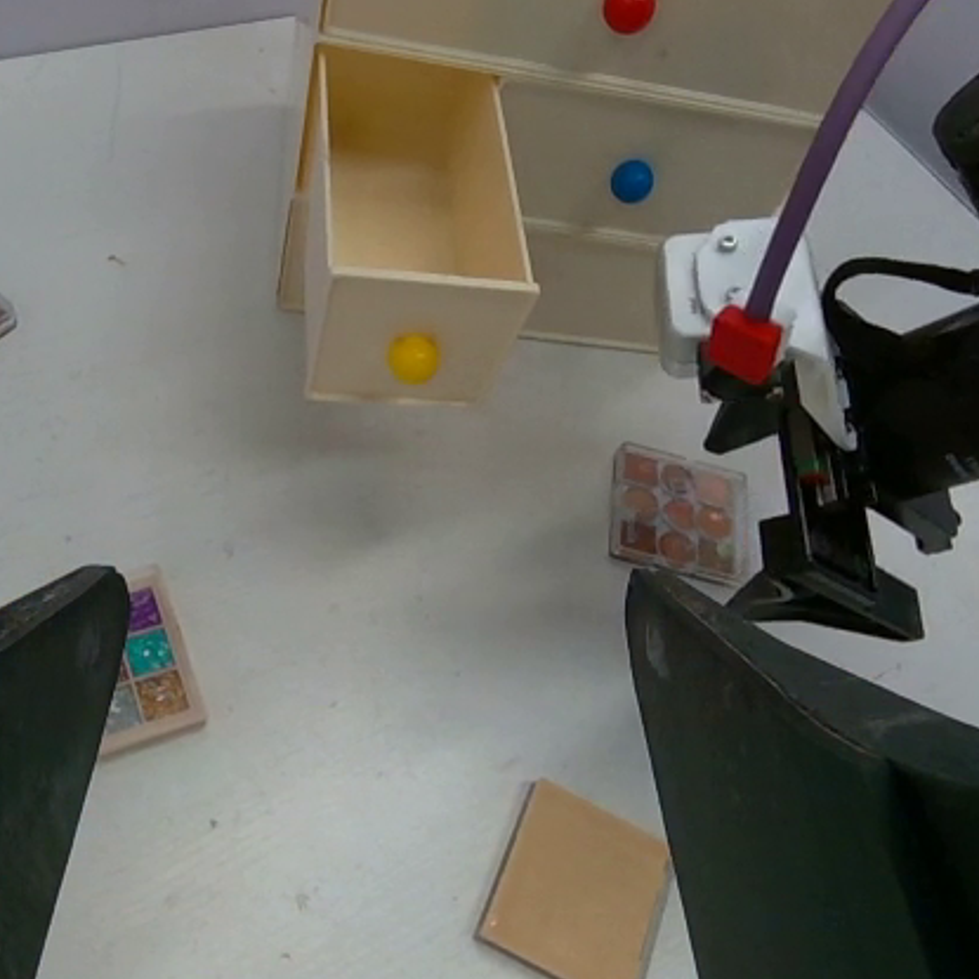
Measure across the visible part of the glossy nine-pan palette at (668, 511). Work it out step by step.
True span ≈ 7.4 cm
Edges: (609, 497), (744, 529)
Span in the image = √((744 − 609)² + (529 − 497)²) = 139 px
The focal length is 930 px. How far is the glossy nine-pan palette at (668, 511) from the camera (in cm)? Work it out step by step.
Distance from the camera = focal length × true span / span in the image = 930 × 7.4 / 139 = 49.5 cm
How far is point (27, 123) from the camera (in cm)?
52.3
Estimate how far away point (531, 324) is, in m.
0.51
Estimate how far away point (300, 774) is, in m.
0.37
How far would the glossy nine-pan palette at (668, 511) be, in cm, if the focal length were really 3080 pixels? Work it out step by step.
Distance from the camera = focal length × true span / span in the image = 3080 × 7.4 / 139 = 164.0 cm
